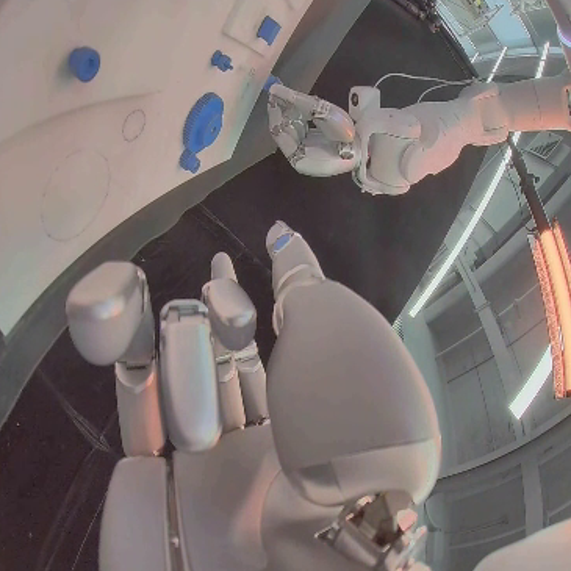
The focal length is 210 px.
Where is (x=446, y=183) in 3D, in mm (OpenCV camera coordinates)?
(815, -421, 846)

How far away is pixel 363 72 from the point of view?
1.833 ft

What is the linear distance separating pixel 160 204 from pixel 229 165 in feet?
0.706

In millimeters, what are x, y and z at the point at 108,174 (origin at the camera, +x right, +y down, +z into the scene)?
(-148, -77, 132)

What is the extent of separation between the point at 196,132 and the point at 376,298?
1.243m

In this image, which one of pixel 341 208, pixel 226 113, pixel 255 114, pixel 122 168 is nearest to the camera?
pixel 122 168

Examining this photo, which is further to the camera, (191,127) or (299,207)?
(299,207)

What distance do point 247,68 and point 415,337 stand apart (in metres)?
2.543

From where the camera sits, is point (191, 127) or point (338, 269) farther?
point (338, 269)

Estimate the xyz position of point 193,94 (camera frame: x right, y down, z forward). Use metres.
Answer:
(-0.094, -0.160, 0.174)

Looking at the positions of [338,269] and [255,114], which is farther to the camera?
[338,269]

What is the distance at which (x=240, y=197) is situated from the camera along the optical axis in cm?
101.4

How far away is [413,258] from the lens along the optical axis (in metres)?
1.080

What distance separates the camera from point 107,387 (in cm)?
52.0

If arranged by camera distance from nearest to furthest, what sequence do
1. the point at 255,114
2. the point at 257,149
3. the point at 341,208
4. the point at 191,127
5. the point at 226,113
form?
the point at 191,127 < the point at 226,113 < the point at 255,114 < the point at 257,149 < the point at 341,208

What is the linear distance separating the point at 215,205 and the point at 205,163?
79.0 cm

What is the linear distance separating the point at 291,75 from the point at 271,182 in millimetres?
588

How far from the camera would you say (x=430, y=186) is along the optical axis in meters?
0.876

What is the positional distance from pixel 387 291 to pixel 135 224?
4.210 ft

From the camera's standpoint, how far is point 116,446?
0.473 m

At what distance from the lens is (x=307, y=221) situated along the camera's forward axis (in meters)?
1.060

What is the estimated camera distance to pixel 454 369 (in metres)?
2.132

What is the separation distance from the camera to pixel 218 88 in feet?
0.673
